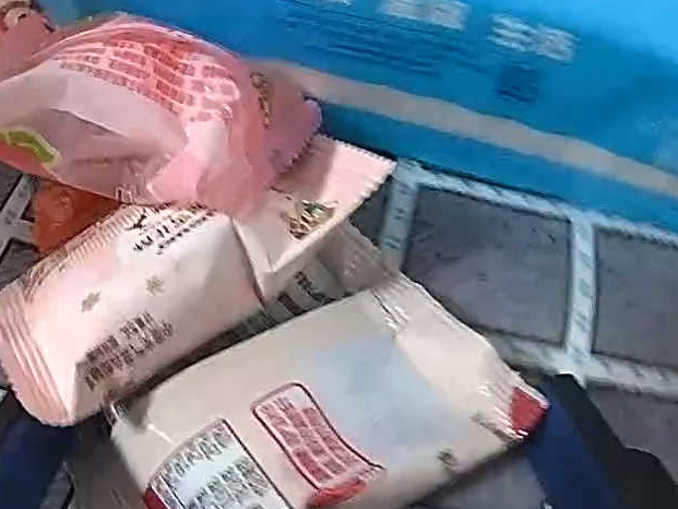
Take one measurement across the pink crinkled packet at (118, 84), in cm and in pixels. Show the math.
Physical size ~ 3.2 cm
Edges: (85, 191), (139, 19)
Apparent size = sqrt((139 - 85)**2 + (191 - 19)**2) = 180 px
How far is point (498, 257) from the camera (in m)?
0.141
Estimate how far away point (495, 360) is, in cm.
10.8
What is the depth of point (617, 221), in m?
0.146
